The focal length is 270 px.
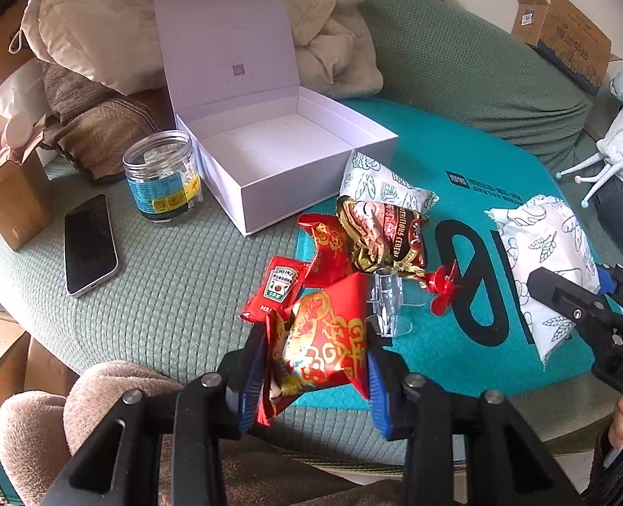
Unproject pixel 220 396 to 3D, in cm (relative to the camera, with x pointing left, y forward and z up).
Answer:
(2.8, 7.2, -4.4)

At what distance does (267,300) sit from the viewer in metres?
0.220

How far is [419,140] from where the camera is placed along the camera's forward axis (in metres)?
0.455

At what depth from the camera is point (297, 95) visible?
0.426 meters

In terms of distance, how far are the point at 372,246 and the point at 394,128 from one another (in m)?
0.351

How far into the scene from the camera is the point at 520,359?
0.208 m

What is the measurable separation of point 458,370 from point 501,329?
0.269 ft

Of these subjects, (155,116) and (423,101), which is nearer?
(155,116)

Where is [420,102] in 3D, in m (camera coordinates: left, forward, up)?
(-0.281, 0.585, 0.393)

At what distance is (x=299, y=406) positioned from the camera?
0.175 m

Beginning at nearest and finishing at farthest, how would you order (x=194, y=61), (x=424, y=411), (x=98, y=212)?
(x=424, y=411)
(x=98, y=212)
(x=194, y=61)

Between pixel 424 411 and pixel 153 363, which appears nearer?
pixel 424 411

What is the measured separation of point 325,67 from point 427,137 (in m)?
0.243

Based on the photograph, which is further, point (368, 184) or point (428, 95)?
point (428, 95)

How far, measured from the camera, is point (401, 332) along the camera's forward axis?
21.8 cm

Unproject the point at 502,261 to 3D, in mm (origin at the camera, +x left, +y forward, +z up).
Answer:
(-251, 293, -10)

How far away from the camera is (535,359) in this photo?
207 millimetres

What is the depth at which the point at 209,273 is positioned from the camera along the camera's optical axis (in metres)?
0.237

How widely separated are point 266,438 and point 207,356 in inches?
3.36

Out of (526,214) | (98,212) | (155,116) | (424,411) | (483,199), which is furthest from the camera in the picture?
(483,199)

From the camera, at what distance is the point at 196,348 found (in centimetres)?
19.5

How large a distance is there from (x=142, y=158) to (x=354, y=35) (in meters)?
0.505
